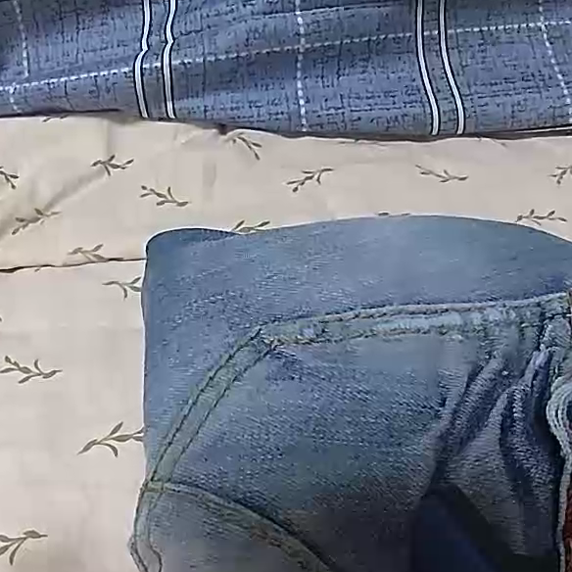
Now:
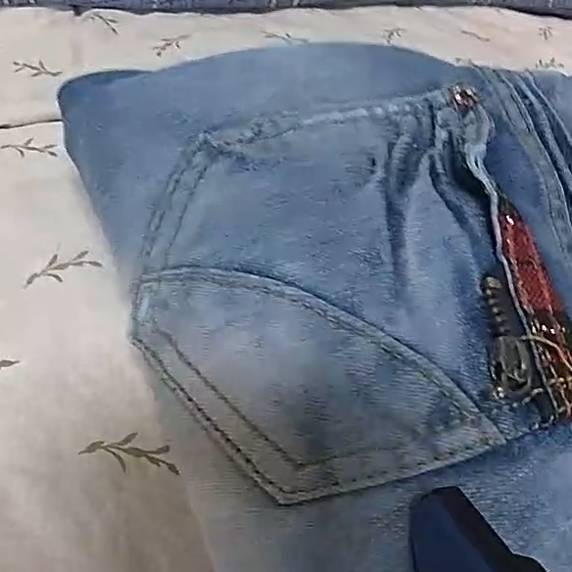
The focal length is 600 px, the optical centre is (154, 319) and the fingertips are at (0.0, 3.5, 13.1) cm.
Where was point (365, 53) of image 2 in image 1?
[483, 234]
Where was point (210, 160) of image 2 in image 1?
[254, 359]
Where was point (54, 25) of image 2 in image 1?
[192, 145]
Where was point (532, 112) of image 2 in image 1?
out of view
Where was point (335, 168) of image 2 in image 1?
[396, 397]
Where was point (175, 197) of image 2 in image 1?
[203, 397]
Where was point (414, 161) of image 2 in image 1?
[494, 397]
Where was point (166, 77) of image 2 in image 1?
[247, 246]
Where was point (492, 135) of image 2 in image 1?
out of view
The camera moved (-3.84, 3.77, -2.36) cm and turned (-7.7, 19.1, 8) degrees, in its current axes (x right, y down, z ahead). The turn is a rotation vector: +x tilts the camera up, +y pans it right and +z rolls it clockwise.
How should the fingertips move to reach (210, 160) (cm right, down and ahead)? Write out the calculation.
Same point in image 1: (254, 359)
Lens distortion: small
Without the rotation = (254, 359) rotated by (7.7, -19.1, -8) degrees = (51, 278)
Shift in x = 51 - 210 = -159 px
Pixels from centre = 51 - 154 = -103 px
Depth = (focal length × move right - pixels from centre × move ahead) / shift = (600 × (-3.84) - (-103) × (-2.36)) / (-159) = (-2304 - 243.08) / (-159) = -2547.08 / (-159) = 16.0 cm
Right of the camera ≈ 1.5 cm
Down from the camera ≈ -4.4 cm
From the fingertips = (right, down, depth) - fingertips = (1.5, -4.4, 16.0) - (0.0, 3.5, 13.1) = (1.5, -7.9, 2.9) cm
Between the fingers? no
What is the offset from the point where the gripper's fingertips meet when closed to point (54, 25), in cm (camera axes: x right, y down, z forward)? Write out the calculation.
Same point in image 1: (192, 145)
Lens distortion: too large to triangulate
Depth ≈ 30.4 cm
Right of the camera ≈ -5.6 cm
Down from the camera ≈ -16.4 cm
From the fingertips = (right, down, depth) - fingertips = (-5.6, -16.4, 30.4) - (0.0, 3.5, 13.1) = (-5.6, -19.9, 17.3) cm
Between the fingers? no
